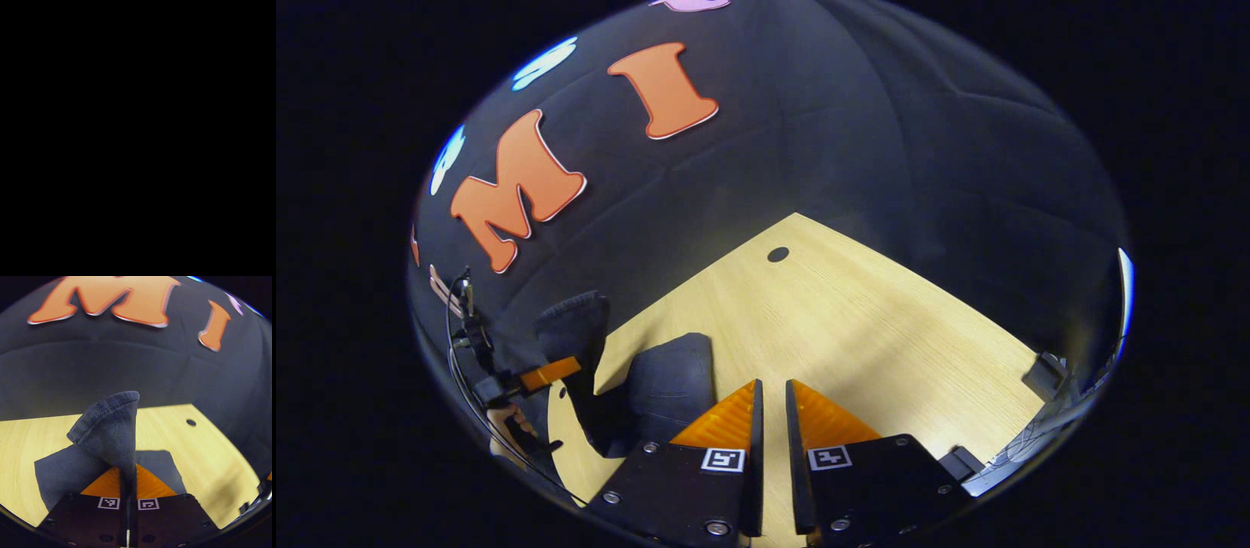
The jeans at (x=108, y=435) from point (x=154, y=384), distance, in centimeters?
36.6 centimeters.
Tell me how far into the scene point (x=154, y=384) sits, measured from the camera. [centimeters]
43.4 centimeters.
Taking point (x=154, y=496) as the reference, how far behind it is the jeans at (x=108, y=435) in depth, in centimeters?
4.1 centimeters.
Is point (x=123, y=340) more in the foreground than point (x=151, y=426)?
Yes.
